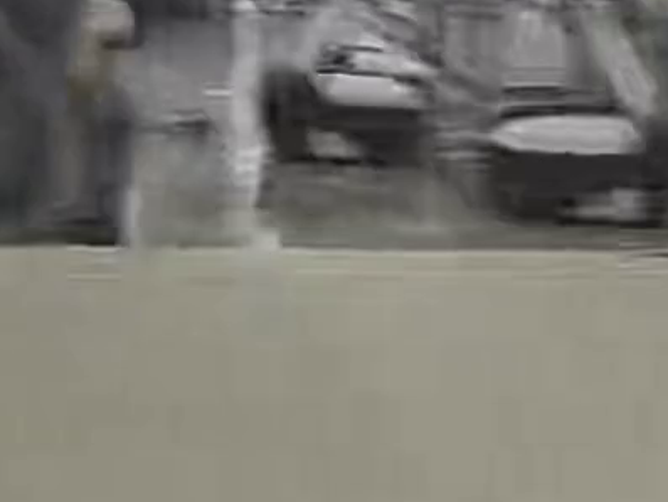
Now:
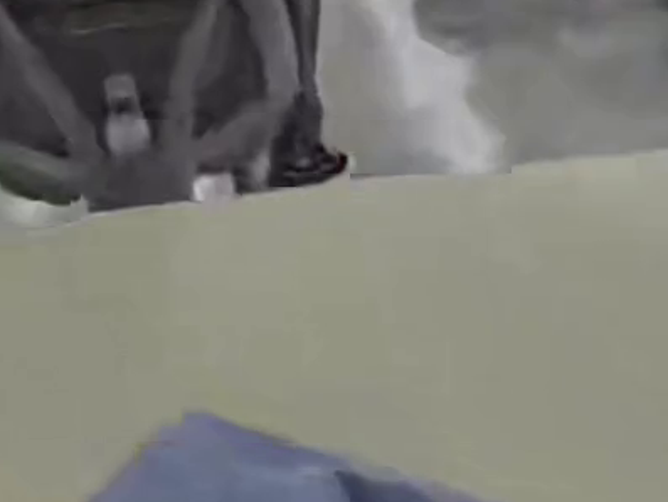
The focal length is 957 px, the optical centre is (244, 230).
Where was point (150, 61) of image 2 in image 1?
out of view
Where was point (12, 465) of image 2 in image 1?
out of view
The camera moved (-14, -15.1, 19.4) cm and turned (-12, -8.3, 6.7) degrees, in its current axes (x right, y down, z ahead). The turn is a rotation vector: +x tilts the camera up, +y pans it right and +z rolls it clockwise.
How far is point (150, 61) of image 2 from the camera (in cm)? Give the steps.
Match in image 1: out of view, so can't triangulate
Depth ≈ 111.7 cm
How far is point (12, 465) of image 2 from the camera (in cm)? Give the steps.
Match in image 1: out of view, so can't triangulate
Depth ≈ 60.8 cm
